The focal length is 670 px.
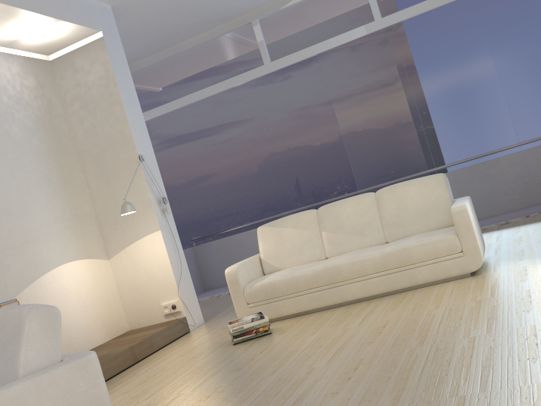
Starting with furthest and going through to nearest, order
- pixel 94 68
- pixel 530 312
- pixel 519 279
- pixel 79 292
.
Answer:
pixel 94 68 > pixel 79 292 > pixel 519 279 > pixel 530 312

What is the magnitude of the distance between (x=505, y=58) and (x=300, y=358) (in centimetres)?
538

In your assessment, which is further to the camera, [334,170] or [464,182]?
[334,170]

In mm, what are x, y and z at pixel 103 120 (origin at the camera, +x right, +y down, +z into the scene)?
(-1754, -869, 6957)

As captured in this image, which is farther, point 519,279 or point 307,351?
point 519,279

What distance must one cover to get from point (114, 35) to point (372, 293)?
12.7 feet

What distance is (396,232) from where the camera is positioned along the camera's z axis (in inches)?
238

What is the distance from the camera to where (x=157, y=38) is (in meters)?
8.83

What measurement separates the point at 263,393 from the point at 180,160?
404 inches

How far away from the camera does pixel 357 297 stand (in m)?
5.65

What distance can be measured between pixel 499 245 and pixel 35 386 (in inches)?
204

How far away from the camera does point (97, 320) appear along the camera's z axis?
6.61m

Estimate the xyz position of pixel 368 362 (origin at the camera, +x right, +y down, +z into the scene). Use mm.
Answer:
(526, 862, 3656)

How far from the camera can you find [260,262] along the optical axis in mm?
6540

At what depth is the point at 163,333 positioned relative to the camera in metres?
6.35

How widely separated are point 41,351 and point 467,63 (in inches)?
269

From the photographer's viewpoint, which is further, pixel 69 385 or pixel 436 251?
pixel 436 251

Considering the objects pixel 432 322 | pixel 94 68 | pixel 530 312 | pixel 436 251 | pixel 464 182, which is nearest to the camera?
pixel 530 312

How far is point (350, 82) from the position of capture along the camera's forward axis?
8704 mm

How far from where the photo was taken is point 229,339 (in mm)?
5665

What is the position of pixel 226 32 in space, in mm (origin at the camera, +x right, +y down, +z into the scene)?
(-604, -2326, 9199)

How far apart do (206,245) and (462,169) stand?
4.28m

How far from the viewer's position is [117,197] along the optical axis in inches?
275
